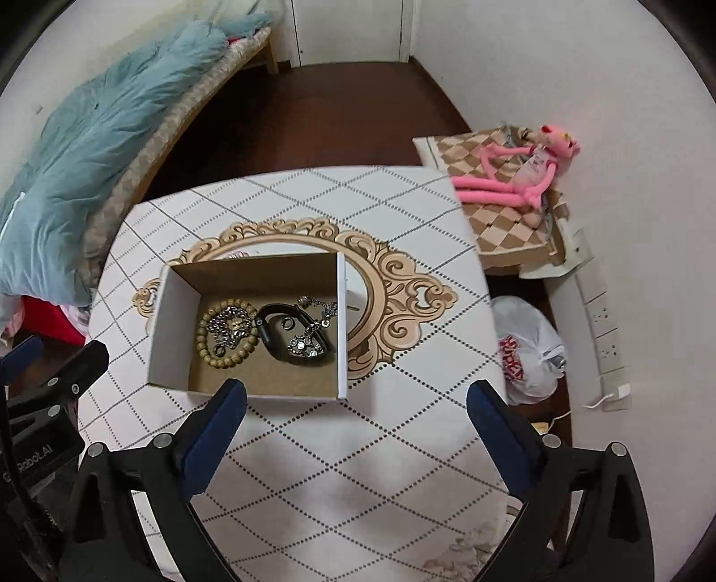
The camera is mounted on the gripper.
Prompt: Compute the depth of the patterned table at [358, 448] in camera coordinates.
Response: about 23 cm

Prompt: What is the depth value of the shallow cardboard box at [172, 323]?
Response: about 23 cm

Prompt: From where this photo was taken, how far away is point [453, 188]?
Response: about 35 cm

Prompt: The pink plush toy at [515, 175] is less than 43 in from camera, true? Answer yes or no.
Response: yes

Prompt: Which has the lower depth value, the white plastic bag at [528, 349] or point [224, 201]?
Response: point [224, 201]

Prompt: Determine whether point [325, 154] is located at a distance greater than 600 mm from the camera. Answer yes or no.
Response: yes

